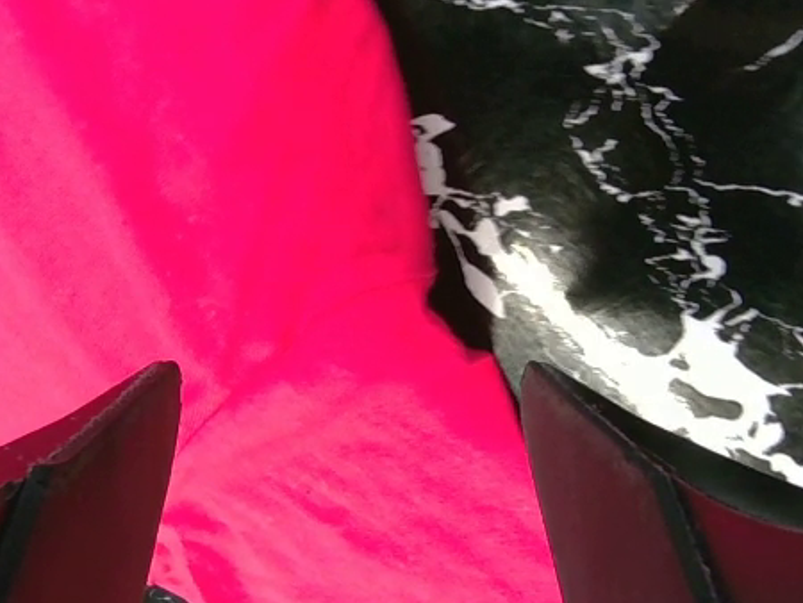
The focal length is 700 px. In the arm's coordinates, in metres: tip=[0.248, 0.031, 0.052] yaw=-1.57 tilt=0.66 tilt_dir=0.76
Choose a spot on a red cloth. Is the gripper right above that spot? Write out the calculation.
Red cloth: at (93, 125)
Spot straight below the gripper: (417, 314)
Gap right in the image ~ -0.100 m
Gap up in the image ~ 0.040 m
Image right, in the arm's axes = (cos(yaw), sin(yaw)) = (cos(-1.57), sin(-1.57)) = (0.001, -1.000)
Image up, in the arm's axes = (-sin(yaw), cos(yaw)) = (1.000, 0.001)
Move = gap right * image right + gap up * image up = -0.100 * (0.001, -1.000) + 0.040 * (1.000, 0.001) = (0.040, 0.100) m
Target = tip + move = (0.248, 0.031) + (0.040, 0.100) = (0.288, 0.131) m
Distance to move = sqrt(0.040**2 + 0.100**2) = 0.108 m
Lined up (within 0.02 m)? 0.108 >= 0.02, so no
